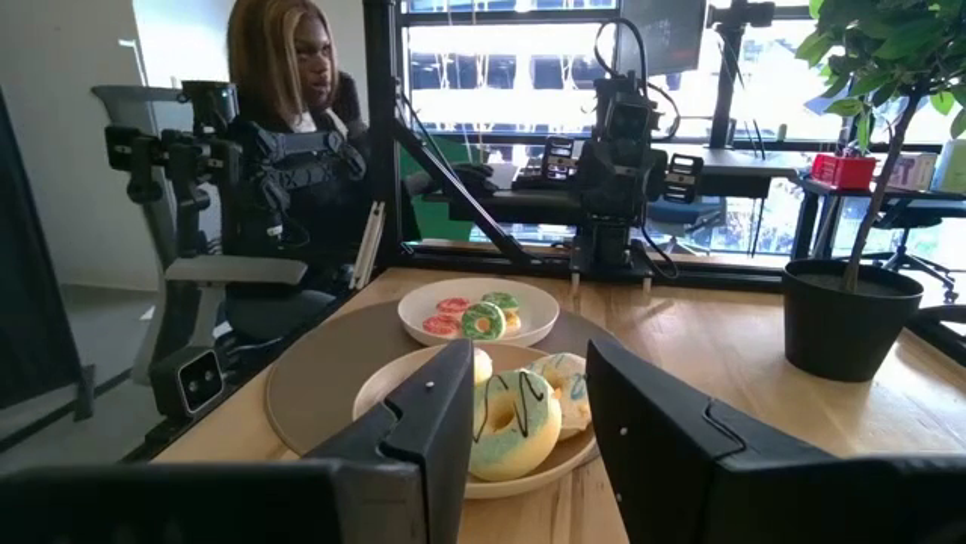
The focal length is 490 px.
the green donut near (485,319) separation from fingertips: 447 mm
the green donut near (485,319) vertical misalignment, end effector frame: down 188 mm
